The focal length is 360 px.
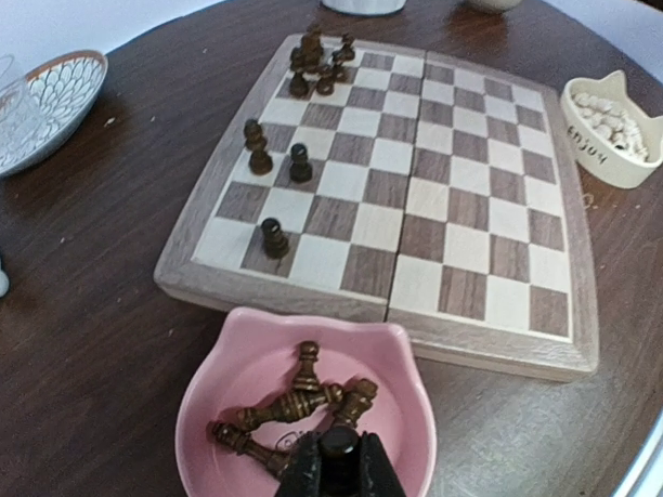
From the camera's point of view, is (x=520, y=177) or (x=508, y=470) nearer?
(x=508, y=470)

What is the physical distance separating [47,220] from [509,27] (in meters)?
0.61

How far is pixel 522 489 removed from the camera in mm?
166

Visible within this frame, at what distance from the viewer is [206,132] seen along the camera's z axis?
0.30 metres

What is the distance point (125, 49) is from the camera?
1.293 ft

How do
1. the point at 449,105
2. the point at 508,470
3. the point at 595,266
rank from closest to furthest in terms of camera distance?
the point at 508,470 → the point at 595,266 → the point at 449,105

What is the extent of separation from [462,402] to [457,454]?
0.104 ft

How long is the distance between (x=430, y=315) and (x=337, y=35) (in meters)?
0.35

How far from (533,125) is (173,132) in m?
0.32

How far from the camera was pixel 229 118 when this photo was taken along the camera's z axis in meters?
0.31

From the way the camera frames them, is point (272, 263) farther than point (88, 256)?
No

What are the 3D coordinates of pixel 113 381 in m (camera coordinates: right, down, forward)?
(-0.143, 0.086, 0.198)

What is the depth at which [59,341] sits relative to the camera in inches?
8.23

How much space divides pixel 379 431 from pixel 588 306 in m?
0.16

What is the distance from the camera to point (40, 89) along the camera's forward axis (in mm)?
338

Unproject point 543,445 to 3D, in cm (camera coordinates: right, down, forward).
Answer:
(13.2, 12.2, 17.8)

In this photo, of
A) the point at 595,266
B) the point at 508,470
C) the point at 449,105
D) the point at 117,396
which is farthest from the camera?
the point at 449,105

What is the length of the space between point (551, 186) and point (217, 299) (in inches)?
9.91

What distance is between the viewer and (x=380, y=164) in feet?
0.81

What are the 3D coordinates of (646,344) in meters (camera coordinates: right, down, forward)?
(0.247, 0.073, 0.205)

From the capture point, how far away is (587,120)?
292 mm

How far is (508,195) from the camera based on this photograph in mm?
237

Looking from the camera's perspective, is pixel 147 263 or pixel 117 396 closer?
pixel 117 396
